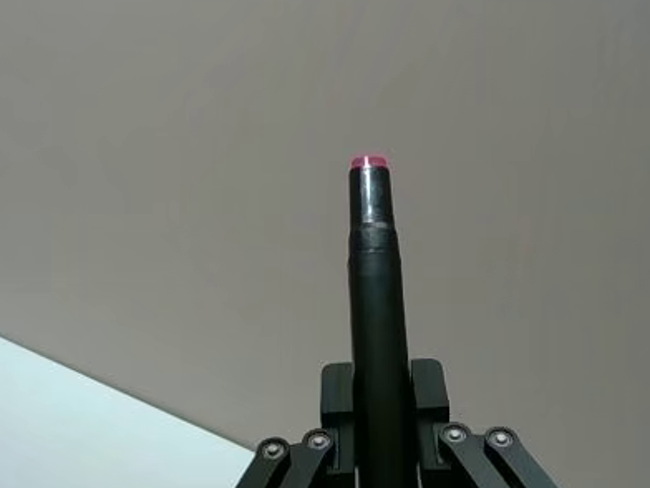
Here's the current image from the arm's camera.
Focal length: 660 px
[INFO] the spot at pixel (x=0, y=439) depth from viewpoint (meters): 0.475
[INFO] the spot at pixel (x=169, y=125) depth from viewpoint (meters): 0.486
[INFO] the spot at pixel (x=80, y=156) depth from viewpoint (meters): 0.536
